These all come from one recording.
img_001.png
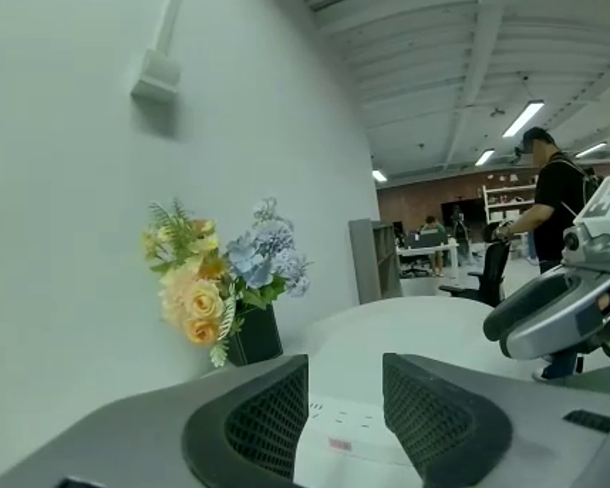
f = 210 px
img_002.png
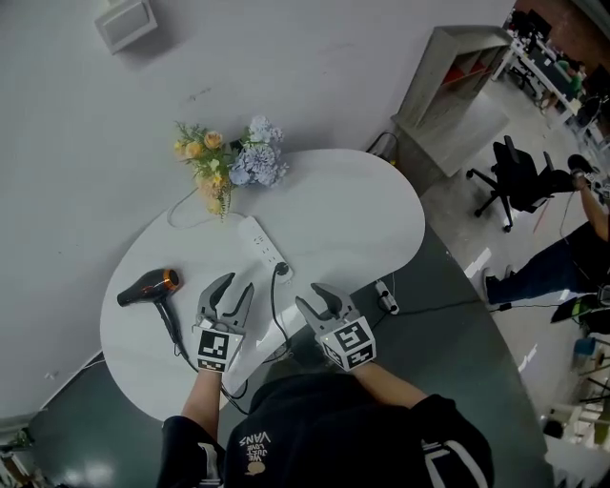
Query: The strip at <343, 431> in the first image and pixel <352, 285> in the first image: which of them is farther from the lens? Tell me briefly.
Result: Pixel <352, 285> in the first image.
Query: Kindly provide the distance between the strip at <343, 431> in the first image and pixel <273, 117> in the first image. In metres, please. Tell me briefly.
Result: roughly 0.872 metres
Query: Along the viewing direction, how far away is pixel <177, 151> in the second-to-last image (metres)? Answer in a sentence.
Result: It's roughly 0.419 metres from the lens.
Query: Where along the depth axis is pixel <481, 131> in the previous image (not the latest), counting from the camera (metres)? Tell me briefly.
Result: Roughly 3.133 metres.
